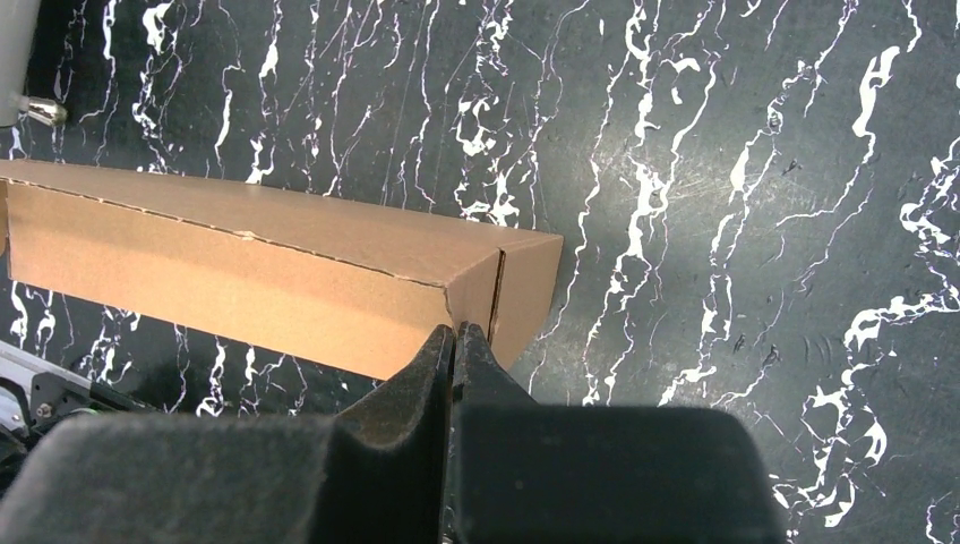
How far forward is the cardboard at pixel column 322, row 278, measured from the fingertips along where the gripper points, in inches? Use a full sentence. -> In the pointing direction, the distance still to close between the jaws and the cardboard at pixel column 322, row 278 is 1.7 inches.
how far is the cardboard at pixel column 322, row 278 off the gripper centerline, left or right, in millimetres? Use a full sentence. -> In the left-right direction, the cardboard at pixel column 322, row 278 is displaced from the claw by 55 millimetres left.
